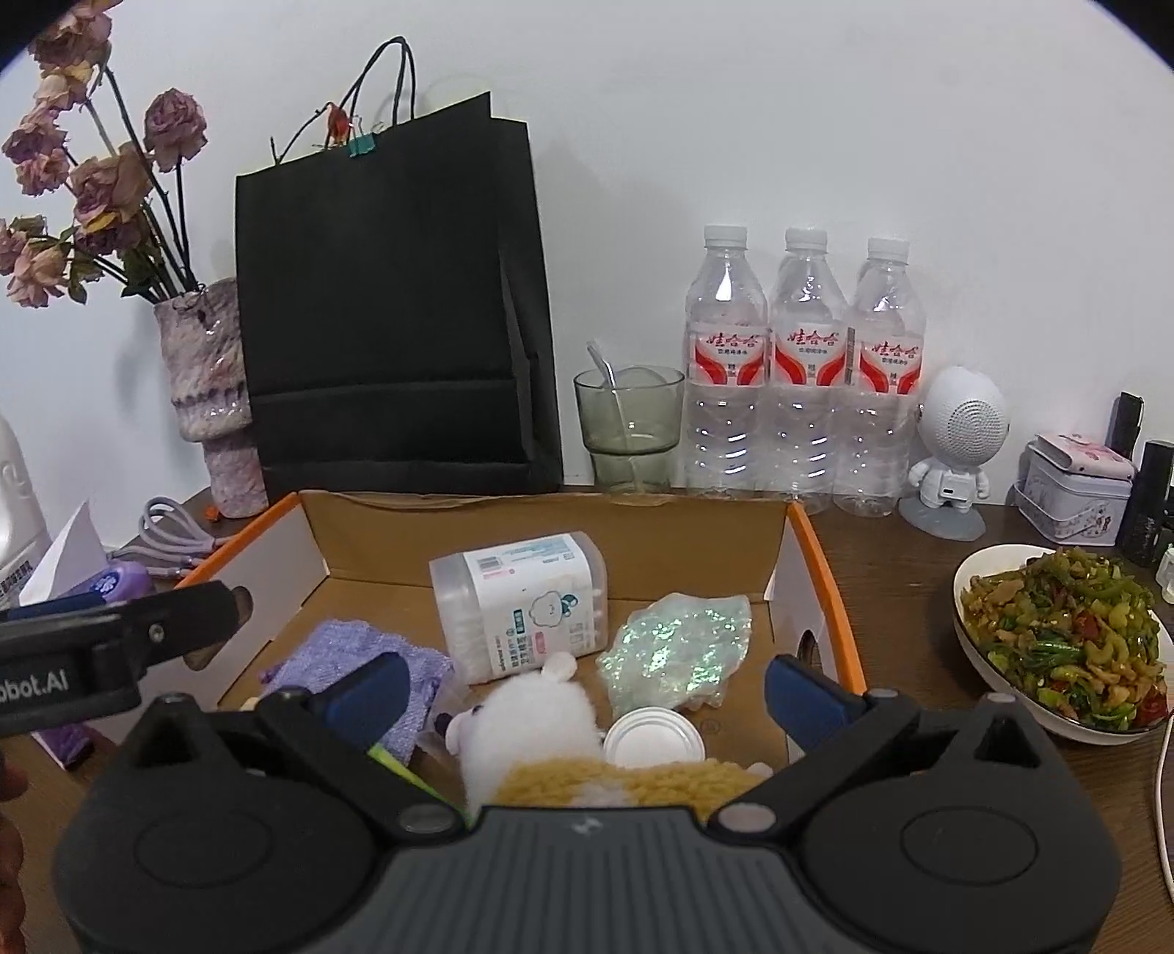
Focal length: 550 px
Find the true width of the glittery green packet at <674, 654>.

About 2.6in

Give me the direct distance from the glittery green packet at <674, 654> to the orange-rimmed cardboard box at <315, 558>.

About 10.7in

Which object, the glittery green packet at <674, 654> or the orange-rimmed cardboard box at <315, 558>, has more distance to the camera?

The orange-rimmed cardboard box

